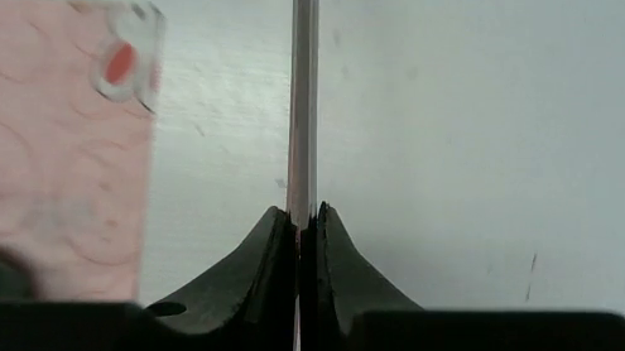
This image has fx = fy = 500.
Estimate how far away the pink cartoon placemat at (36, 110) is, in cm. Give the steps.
True span ≈ 14.2 cm
Edges: (28, 267), (42, 0)
Apparent span = √((42 - 28)² + (267 - 0)²) = 267 px
Distance from the camera = focal length × true span / apparent span = 500 × 14.2 / 267 = 26.6 cm
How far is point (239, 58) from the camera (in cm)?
26.5
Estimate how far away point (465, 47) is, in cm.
26.9
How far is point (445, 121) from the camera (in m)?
0.267
